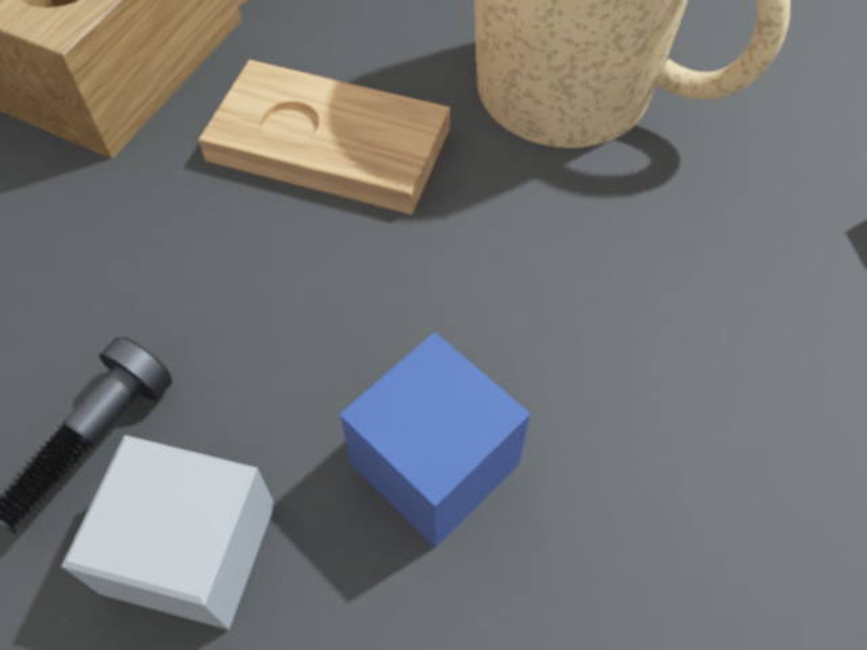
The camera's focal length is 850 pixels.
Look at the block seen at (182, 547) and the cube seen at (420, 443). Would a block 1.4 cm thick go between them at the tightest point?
Yes.

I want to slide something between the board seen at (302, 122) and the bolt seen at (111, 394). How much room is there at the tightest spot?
8.8 cm.

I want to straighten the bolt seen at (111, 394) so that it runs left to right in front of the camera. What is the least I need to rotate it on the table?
58 degrees.

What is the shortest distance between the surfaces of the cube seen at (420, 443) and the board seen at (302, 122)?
7.3 cm.

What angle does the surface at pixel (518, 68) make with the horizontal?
87 degrees.

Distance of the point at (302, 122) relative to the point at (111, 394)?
13.1 cm.

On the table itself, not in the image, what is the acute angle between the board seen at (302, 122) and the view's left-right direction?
18 degrees.

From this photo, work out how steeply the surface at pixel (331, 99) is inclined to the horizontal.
0 degrees.

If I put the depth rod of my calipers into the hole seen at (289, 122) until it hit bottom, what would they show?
0.4 cm.

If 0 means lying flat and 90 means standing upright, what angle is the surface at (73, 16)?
0 degrees.

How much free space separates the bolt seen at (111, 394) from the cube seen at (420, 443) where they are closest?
6.3 cm.

